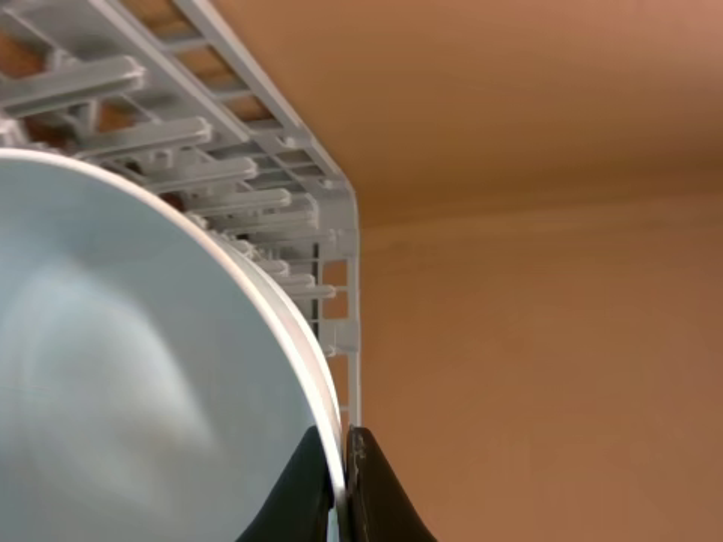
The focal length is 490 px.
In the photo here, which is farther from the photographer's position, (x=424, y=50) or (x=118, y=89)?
(x=424, y=50)

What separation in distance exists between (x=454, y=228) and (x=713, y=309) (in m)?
0.277

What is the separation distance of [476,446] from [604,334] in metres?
0.183

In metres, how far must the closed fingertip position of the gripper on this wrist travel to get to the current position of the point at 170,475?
0.072

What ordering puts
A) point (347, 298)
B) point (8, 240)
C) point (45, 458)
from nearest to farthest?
point (8, 240) → point (45, 458) → point (347, 298)

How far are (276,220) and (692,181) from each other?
42.5 centimetres

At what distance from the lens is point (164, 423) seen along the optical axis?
14.3 centimetres

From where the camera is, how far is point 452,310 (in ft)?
1.902

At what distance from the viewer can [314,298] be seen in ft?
1.555

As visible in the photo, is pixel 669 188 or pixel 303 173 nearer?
pixel 303 173

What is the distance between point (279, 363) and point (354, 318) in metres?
0.360

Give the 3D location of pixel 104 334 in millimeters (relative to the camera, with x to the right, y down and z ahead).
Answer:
(-78, 19, 143)

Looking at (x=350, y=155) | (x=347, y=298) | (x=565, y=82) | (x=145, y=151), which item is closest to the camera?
(x=145, y=151)

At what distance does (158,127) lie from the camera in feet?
0.826

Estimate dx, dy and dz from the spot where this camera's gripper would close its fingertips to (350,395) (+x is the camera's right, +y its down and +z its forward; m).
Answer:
(-0.006, 0.085, 0.375)

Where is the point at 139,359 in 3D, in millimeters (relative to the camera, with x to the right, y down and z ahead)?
(-67, 27, 144)

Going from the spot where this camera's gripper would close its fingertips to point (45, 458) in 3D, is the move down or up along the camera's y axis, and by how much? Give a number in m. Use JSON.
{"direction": "down", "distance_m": 0.022}

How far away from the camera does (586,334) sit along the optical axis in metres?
0.542

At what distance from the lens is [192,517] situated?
134mm

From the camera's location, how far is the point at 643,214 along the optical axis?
0.547 m

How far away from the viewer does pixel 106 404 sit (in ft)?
0.475

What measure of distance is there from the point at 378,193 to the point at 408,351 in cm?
18.9

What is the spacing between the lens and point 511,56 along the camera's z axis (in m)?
0.304

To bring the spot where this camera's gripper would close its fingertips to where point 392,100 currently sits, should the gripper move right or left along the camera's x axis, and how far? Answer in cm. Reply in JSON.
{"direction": "right", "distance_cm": 2.7}

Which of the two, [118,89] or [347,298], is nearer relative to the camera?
[118,89]

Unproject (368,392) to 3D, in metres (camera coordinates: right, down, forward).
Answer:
(0.007, 0.144, 0.580)

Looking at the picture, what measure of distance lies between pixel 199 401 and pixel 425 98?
279 mm
